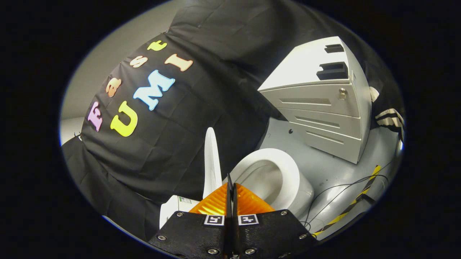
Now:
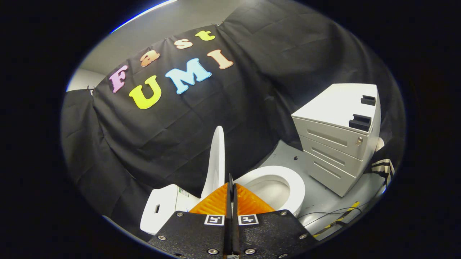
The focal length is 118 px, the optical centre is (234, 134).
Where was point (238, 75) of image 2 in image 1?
[202, 70]
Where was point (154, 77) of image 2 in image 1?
[124, 102]
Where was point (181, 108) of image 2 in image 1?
[159, 122]
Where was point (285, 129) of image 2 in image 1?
[270, 107]
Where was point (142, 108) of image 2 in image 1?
[126, 135]
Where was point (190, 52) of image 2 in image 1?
[148, 67]
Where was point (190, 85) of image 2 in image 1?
[159, 97]
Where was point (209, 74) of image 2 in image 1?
[173, 80]
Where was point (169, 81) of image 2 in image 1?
[139, 102]
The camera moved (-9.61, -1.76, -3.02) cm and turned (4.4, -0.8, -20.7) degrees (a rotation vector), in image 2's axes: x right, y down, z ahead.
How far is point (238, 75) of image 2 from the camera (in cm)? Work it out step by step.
Match in image 1: (202, 70)
Lens distortion: too large to triangulate
Depth by eye ~ 100.7 cm
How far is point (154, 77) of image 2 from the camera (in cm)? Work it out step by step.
Match in image 1: (124, 102)
Lens distortion: too large to triangulate
Depth by eye ~ 77.7 cm
